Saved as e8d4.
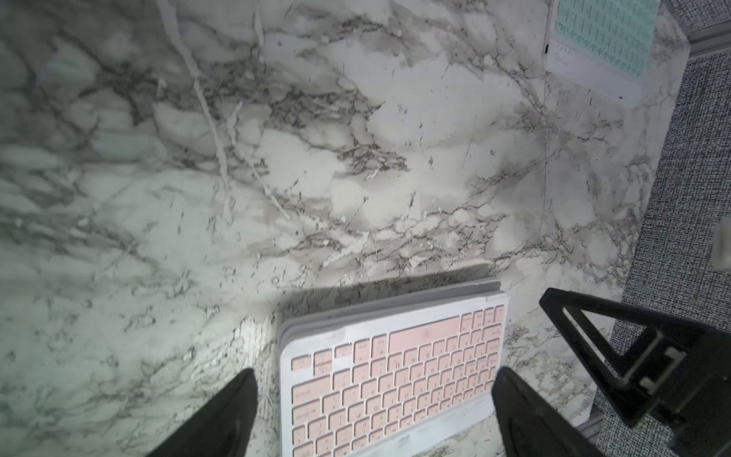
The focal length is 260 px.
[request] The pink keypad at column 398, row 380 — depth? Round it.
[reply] Around 24 centimeters
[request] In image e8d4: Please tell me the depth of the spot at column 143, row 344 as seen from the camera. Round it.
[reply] Around 17 centimeters
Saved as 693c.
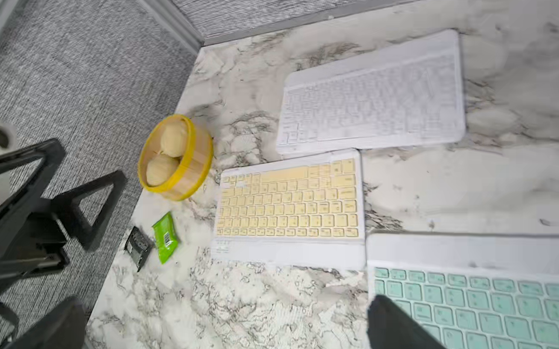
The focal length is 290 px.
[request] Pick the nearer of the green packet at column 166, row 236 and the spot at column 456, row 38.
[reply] The spot at column 456, row 38
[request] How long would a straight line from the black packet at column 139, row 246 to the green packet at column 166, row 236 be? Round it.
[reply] Around 9 centimeters
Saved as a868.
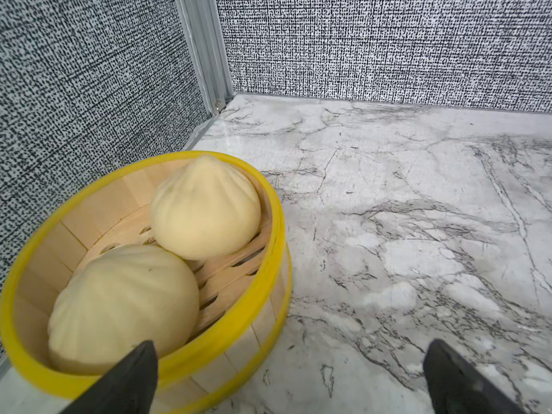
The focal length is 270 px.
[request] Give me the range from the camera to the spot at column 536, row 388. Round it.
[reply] Around 15 centimeters
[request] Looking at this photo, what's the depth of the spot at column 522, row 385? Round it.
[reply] Around 15 centimeters
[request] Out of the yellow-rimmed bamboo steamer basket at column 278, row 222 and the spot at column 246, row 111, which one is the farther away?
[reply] The spot at column 246, row 111
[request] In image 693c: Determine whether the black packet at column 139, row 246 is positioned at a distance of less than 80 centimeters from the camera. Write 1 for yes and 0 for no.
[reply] 1
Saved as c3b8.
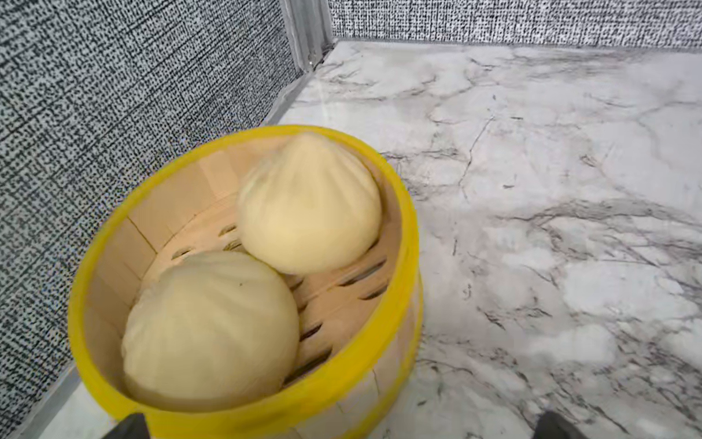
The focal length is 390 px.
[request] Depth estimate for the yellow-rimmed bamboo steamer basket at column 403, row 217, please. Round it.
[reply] Around 17 centimeters
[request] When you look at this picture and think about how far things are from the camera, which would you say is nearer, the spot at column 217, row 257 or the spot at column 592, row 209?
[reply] The spot at column 217, row 257
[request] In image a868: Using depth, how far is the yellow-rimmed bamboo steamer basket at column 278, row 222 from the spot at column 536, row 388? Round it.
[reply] Around 17 centimeters
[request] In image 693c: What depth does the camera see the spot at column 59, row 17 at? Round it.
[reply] Around 51 centimeters
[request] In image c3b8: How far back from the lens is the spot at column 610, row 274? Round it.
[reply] Around 21 centimeters
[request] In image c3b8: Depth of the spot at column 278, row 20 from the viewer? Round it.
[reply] Around 42 centimeters
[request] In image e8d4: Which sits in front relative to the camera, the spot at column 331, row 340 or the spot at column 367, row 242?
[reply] The spot at column 331, row 340
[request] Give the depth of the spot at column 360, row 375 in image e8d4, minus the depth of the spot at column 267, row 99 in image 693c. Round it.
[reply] -35 centimeters
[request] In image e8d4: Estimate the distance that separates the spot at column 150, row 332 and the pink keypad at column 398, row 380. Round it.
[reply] Around 20 centimeters
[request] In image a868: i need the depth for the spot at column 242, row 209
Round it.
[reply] Around 17 centimeters
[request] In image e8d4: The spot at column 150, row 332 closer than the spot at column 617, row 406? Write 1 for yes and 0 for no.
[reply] 0
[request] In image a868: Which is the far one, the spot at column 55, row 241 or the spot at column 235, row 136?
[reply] The spot at column 235, row 136
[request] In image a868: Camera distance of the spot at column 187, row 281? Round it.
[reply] Around 16 centimeters
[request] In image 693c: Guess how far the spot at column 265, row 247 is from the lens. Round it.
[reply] Around 45 centimeters
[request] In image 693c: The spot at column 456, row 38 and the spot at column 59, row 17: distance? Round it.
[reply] Around 71 centimeters
